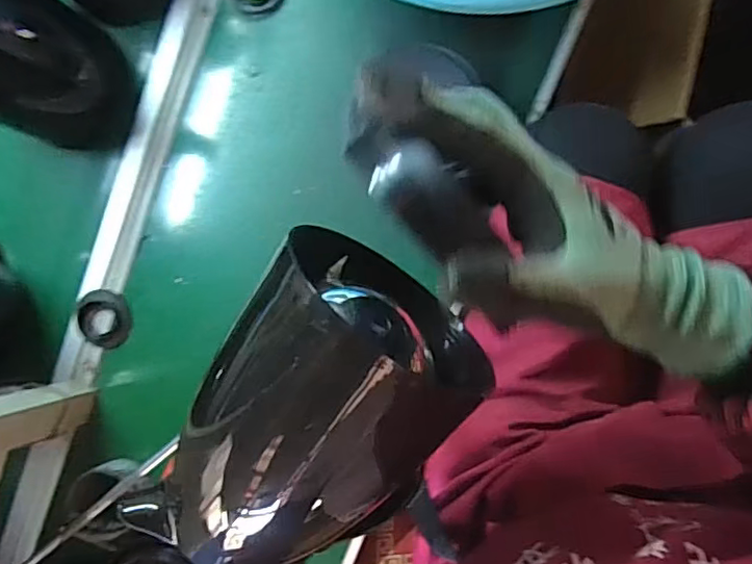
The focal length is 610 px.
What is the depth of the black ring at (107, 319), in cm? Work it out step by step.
Edges: (104, 289), (104, 351)
True span ~ 6.6 cm
Apparent span = 351 - 289 = 62 px
Distance from the camera = focal length * true span / apparent span = 610 * 6.6 / 62 = 64.9 cm
